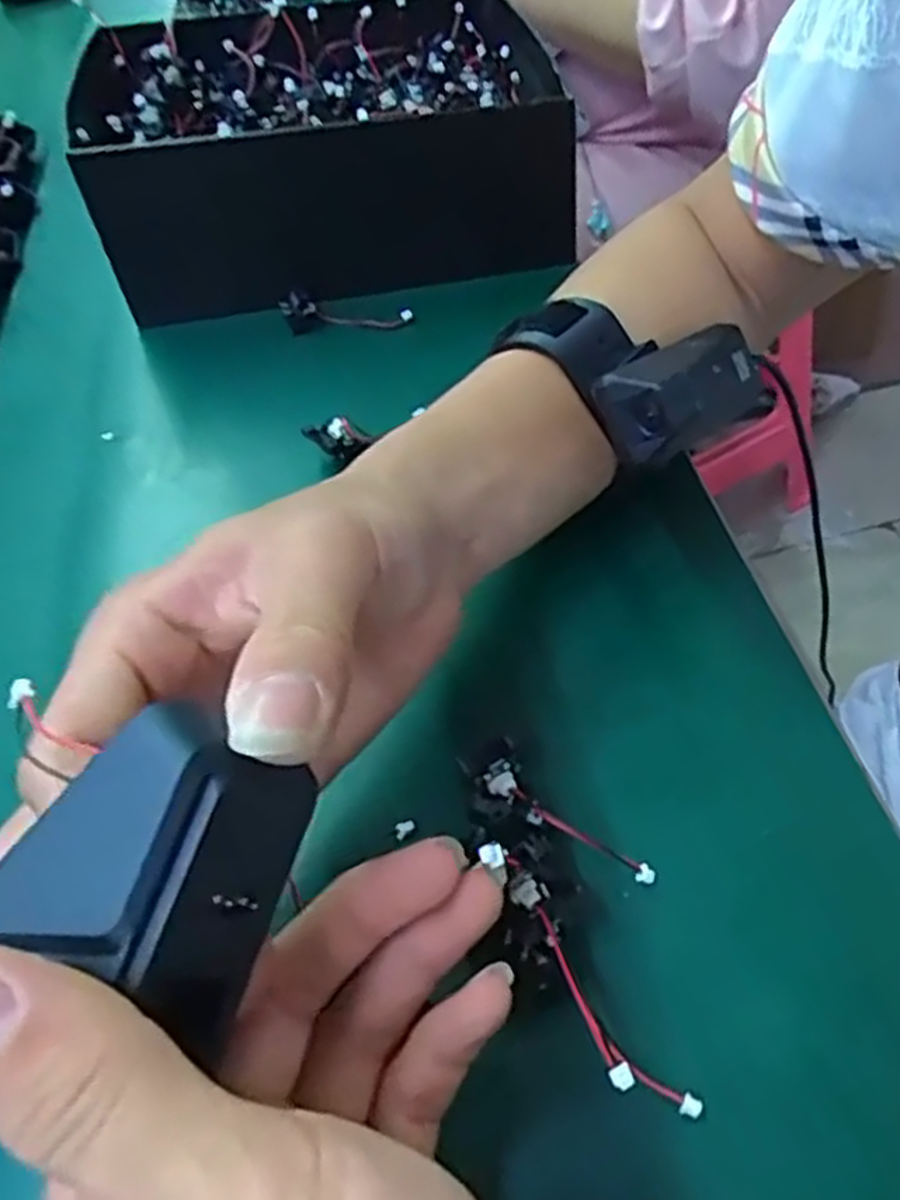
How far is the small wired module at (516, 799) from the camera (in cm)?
25.8
